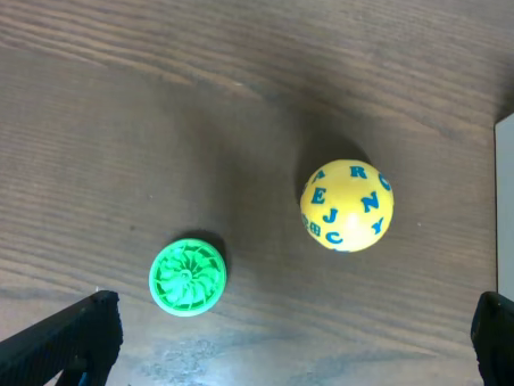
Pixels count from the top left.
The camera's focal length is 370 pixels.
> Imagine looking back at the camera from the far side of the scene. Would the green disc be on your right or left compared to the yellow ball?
right
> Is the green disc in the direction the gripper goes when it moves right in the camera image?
no
